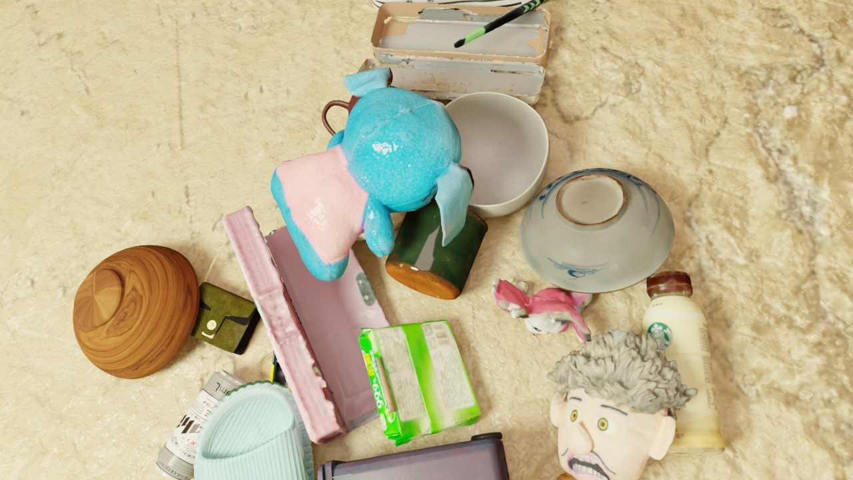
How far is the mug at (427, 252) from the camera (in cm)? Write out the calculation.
Endpoints: (469, 208), (433, 297)
Actual size ≈ 9.6 cm
Size in the image = √((469 - 433)² + (297 - 208)²) = 96 px
Focal length ≈ 610 px
Distance from the camera = focal length · actual size / size in the image = 610 · 9.6 / 96 = 61.0 cm
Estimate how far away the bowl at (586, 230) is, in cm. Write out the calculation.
Endpoints: (519, 232), (674, 232)
Actual size ≈ 15.2 cm
Size in the image = 674 - 519 = 155 px
Distance from the camera = focal length · actual size / size in the image = 610 · 15.2 / 155 = 59.8 cm
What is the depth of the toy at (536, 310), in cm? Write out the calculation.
Endpoints: (492, 286), (591, 301)
Actual size ≈ 9.8 cm
Size in the image = √((591 - 492)² + (301 - 286)²) = 100 px
Distance from the camera = focal length · actual size / size in the image = 610 · 9.8 / 100 = 59.8 cm
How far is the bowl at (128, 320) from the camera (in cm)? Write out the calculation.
Endpoints: (137, 246), (137, 378)
Actual size ≈ 13.8 cm
Size in the image = 378 - 246 = 132 px
Distance from the camera = focal length · actual size / size in the image = 610 · 13.8 / 132 = 63.8 cm
